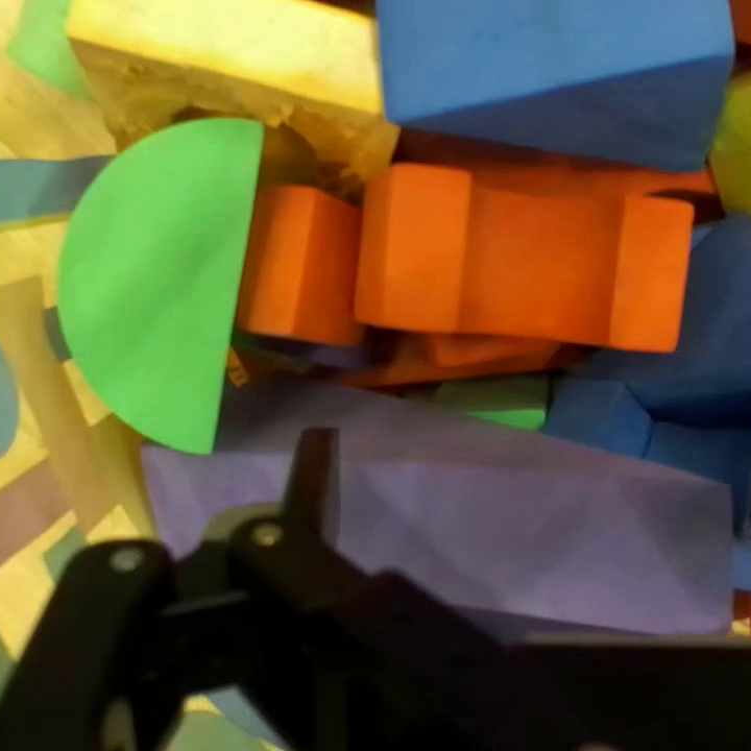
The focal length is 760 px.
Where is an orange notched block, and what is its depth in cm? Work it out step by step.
Position in the image: (535, 271)
Edge pixels: (361, 236), (688, 265)
Apparent size = sqrt((688 - 361)^2 + (265 - 236)^2) = 328 px
Physical size ≈ 7.9 cm
Depth = focal length * physical size / apparent size = 760 * 7.9 / 328 = 18.3 cm
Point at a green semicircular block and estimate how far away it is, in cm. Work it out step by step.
Position in the image: (159, 281)
Edge pixels: (124, 422), (174, 125)
Apparent size = sqrt((174 - 124)^2 + (422 - 125)^2) = 301 px
Physical size ≈ 7.0 cm
Depth = focal length * physical size / apparent size = 760 * 7.0 / 301 = 17.7 cm
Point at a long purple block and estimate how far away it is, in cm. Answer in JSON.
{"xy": [535, 532], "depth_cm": 17.6}
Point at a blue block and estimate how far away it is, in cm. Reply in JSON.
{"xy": [554, 82], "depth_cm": 16.2}
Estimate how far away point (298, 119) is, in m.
0.18
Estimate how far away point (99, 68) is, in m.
0.17
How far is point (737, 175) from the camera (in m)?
0.21
